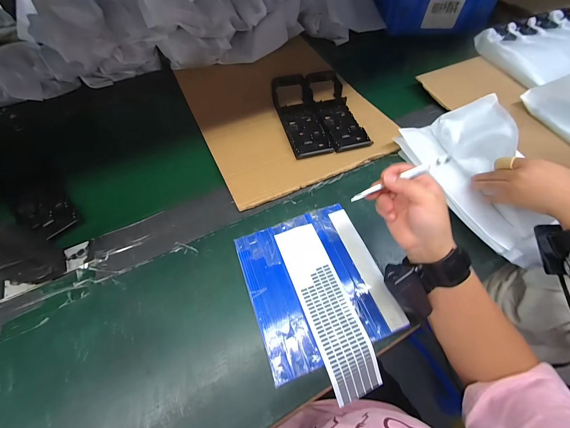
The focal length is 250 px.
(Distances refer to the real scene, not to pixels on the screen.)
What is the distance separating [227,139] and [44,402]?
1.523 feet

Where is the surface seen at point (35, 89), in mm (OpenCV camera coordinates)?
(-559, -280, 549)

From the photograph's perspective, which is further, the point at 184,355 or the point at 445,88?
the point at 445,88

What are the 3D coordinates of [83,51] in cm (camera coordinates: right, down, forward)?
(-41.3, -33.4, 50.2)

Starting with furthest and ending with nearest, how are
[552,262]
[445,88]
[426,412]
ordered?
[426,412]
[445,88]
[552,262]

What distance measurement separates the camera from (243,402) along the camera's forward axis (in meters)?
0.290

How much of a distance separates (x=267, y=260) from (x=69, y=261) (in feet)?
0.980

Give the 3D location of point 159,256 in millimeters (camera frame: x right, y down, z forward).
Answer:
(-195, 66, 380)

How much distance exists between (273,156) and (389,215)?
0.256 meters

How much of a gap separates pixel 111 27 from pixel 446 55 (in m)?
0.914

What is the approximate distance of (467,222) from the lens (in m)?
0.398

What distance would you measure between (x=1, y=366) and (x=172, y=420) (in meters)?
0.226

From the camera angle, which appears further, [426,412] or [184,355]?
[426,412]

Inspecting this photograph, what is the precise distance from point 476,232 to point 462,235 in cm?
1.9

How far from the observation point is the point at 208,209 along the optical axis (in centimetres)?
42.3

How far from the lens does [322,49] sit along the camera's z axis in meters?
0.831

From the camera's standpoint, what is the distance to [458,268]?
27.1 cm

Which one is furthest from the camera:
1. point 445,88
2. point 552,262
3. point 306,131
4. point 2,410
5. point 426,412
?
point 426,412

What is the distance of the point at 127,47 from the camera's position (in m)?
0.561

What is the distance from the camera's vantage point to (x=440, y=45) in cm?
75.1

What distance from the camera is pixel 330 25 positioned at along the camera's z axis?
2.316ft

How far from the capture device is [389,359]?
911 millimetres

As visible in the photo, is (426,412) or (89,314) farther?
(426,412)
